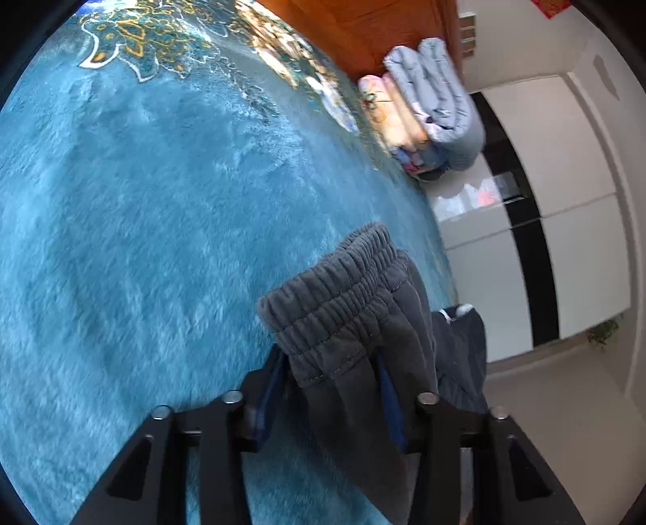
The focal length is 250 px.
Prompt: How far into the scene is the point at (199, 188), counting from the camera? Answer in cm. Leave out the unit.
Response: 11.5

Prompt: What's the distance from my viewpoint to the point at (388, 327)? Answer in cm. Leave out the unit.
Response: 11.8

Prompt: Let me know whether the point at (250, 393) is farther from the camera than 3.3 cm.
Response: yes

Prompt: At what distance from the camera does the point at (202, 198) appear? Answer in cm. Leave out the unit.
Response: 11.6

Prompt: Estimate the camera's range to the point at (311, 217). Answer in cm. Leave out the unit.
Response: 21.0

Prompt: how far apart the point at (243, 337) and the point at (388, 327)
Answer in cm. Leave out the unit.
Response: 7.2

